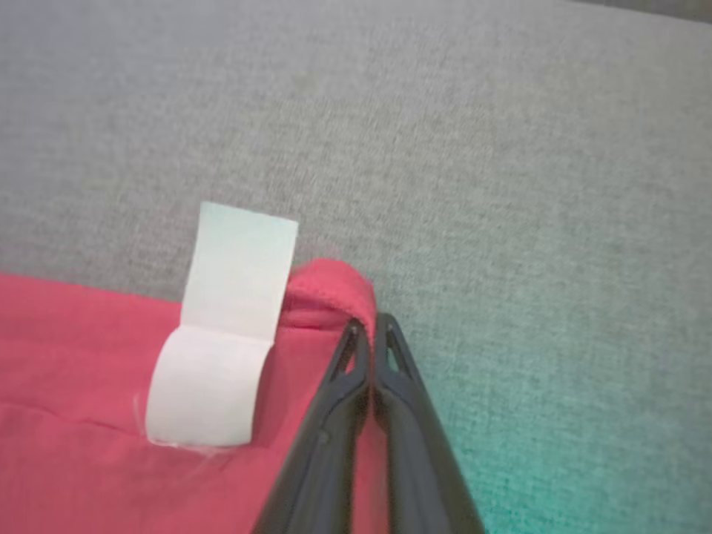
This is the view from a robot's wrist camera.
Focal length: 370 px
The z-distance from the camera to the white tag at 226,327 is 9.9 centimetres.
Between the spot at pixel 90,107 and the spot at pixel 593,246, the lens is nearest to the spot at pixel 593,246.
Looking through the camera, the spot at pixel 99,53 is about 17.3 centimetres away.
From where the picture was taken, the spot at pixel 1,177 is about 14.4 centimetres away.
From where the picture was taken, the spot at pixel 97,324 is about 11.0 centimetres away.
